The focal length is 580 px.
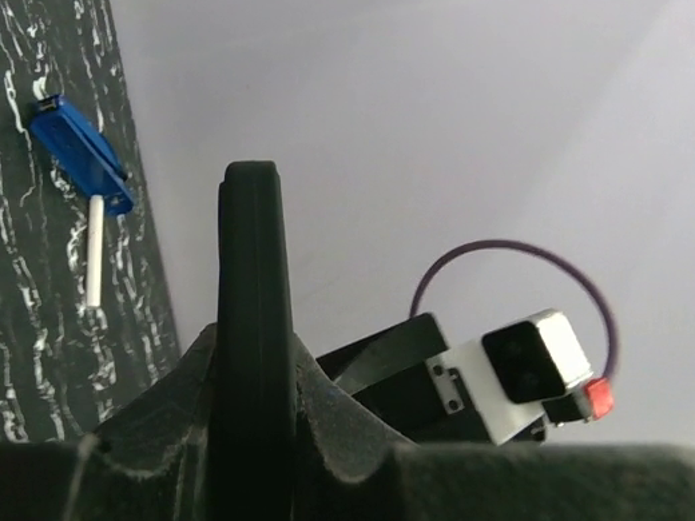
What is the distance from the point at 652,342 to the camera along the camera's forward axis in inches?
32.07

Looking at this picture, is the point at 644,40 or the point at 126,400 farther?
the point at 644,40

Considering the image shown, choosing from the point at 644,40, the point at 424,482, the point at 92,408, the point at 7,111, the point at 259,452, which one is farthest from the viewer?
the point at 644,40

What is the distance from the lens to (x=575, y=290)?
0.804 metres

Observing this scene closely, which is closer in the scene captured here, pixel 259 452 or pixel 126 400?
pixel 259 452

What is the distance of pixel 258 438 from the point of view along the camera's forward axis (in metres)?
0.083

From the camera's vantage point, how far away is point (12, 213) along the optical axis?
1.386ft

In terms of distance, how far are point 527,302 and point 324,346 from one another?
0.278m

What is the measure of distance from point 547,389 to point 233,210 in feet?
0.823

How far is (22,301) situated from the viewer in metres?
0.418

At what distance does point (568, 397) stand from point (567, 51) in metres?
0.585

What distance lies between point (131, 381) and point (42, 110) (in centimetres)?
29.3

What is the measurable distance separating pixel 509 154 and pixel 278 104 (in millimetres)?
309

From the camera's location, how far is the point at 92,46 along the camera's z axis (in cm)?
63.9

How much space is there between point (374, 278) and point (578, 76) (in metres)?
0.358

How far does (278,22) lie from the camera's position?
2.507 feet

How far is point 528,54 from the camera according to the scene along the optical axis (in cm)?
76.8

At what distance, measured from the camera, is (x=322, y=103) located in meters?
0.778

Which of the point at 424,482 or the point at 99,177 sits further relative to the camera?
the point at 99,177

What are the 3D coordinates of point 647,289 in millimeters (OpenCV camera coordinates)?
(382, 37, 803)

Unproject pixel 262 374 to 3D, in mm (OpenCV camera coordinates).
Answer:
(-13, 18, 89)

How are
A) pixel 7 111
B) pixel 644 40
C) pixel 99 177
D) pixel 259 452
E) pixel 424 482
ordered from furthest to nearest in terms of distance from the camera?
pixel 644 40 → pixel 99 177 → pixel 7 111 → pixel 259 452 → pixel 424 482

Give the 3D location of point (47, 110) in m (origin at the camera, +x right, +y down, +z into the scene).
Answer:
(-0.265, -0.134, 0.478)
